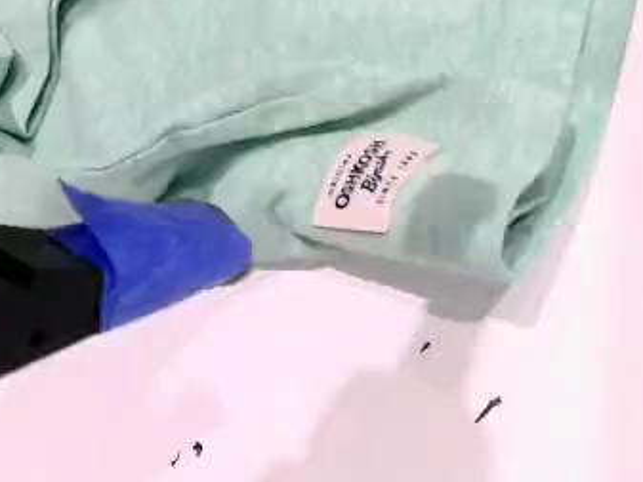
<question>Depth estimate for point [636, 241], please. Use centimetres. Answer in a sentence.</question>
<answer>I'd estimate 12 centimetres.</answer>
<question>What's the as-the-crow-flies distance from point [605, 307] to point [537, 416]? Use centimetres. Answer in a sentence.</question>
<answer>It comes to 2 centimetres.</answer>
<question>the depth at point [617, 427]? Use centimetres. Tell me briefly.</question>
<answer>About 12 centimetres.</answer>
